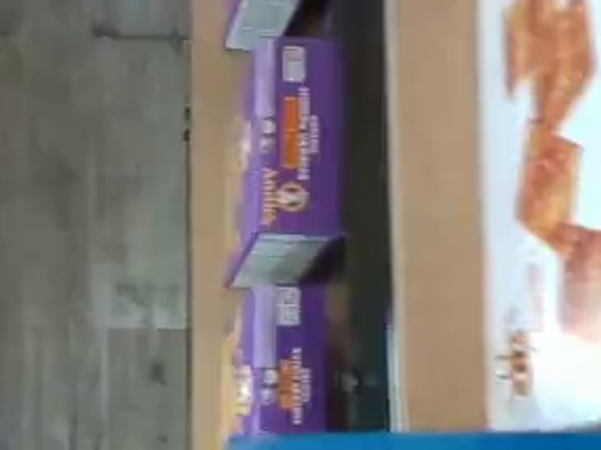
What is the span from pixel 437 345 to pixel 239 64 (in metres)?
0.737

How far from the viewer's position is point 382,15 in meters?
0.401

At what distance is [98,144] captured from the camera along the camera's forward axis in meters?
1.107

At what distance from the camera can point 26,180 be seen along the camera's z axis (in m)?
1.088

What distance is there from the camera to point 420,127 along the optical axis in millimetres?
384

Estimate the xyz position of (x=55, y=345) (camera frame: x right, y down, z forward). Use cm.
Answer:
(-20.7, 10.1, 105.9)

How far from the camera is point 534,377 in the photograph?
33.1cm

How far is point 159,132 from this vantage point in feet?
3.676

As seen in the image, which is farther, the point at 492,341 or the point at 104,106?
the point at 104,106

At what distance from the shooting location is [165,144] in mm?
1118

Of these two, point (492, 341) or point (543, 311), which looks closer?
point (543, 311)

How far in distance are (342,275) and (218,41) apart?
0.813ft

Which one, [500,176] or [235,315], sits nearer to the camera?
[500,176]

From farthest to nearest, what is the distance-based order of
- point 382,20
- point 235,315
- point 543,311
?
1. point 235,315
2. point 382,20
3. point 543,311

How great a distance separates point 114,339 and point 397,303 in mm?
724

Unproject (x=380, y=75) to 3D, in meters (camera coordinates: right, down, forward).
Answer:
(0.025, -0.047, 0.402)

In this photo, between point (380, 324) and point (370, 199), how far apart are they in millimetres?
42

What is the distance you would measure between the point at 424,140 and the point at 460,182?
16 mm

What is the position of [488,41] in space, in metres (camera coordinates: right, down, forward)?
(0.055, -0.054, 0.383)

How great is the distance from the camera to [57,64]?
111.8cm

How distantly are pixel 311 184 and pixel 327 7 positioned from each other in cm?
27.1

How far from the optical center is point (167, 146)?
1119 millimetres

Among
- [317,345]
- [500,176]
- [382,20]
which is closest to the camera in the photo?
[500,176]
